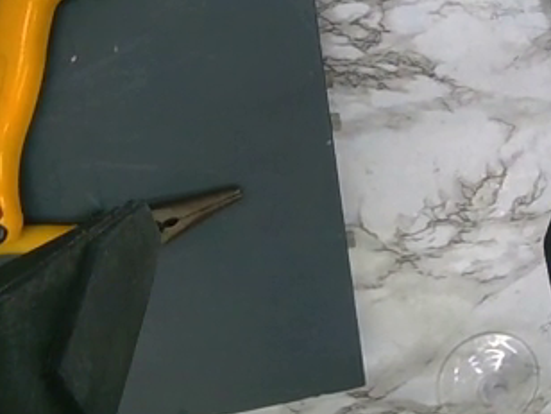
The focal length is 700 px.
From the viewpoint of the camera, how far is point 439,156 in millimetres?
415

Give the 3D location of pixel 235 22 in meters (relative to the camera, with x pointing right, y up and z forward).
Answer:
(-0.020, 0.091, 0.347)

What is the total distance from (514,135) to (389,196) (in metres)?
0.086

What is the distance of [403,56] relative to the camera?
15.68 inches

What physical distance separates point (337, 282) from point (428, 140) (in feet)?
0.334

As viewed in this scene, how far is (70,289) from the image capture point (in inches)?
4.71

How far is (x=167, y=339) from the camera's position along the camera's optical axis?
38.9 centimetres

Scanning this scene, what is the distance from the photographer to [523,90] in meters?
0.407

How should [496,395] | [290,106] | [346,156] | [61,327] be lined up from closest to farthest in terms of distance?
1. [61,327]
2. [290,106]
3. [346,156]
4. [496,395]

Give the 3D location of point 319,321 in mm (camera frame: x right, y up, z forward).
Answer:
(25, -62, 392)

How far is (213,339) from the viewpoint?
0.391 meters

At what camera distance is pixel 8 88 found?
0.333 meters

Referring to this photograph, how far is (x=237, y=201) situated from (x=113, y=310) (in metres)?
0.235

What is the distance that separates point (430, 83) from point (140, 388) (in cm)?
23.2

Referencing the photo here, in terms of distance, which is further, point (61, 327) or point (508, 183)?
point (508, 183)

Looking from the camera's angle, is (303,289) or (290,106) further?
(303,289)

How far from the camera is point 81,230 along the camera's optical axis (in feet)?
0.432

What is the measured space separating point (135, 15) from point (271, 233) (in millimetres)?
129

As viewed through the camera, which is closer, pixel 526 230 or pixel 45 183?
pixel 45 183

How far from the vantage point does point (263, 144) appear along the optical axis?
0.364 meters

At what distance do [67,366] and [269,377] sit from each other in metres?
0.289

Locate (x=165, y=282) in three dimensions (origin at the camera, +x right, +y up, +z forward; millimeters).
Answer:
(-55, -38, 380)

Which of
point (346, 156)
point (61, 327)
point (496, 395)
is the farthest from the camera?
point (496, 395)
